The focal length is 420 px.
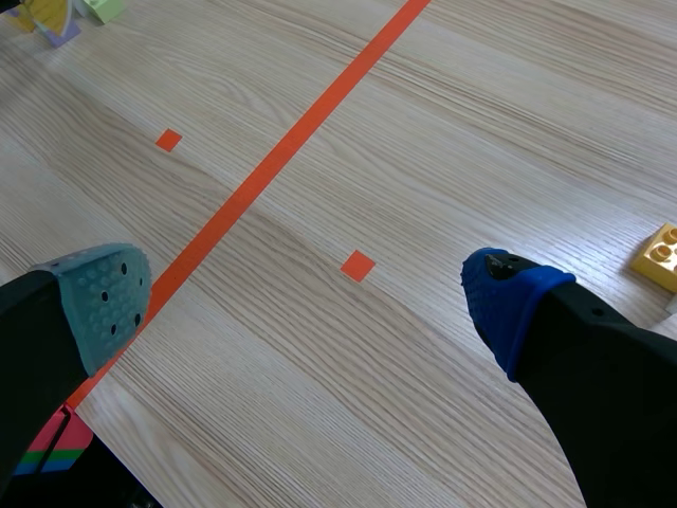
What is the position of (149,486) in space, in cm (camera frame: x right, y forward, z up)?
(-13.1, 27.5, -15.8)

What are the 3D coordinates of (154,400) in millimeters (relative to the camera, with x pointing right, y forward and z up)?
(-137, 296, -107)

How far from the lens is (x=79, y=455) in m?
0.321

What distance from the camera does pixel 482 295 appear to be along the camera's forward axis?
0.100m

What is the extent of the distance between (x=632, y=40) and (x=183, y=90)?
417 mm

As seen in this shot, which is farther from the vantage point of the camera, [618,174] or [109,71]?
[109,71]

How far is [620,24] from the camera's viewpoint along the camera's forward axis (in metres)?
0.370

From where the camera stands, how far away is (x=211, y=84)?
40.3 centimetres

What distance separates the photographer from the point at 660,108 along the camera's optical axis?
13.16 inches

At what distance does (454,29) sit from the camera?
393 millimetres

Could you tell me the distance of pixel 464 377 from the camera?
0.277 meters

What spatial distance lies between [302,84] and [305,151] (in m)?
0.077

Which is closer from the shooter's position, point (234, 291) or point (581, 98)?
point (234, 291)

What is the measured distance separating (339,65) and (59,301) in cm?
36.6

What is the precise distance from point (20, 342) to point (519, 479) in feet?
0.895

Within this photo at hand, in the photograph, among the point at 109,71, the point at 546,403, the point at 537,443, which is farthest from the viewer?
the point at 109,71

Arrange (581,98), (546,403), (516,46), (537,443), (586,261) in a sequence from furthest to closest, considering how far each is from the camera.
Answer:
(516,46) > (581,98) > (586,261) > (537,443) > (546,403)

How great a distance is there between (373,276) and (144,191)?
219 mm

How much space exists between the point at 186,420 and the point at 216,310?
0.261 ft

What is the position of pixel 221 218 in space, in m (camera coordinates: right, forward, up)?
(-0.103, 0.345, 0.028)

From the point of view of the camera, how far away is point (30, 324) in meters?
0.077

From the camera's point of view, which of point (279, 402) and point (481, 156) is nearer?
point (279, 402)

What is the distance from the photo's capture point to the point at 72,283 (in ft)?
0.281
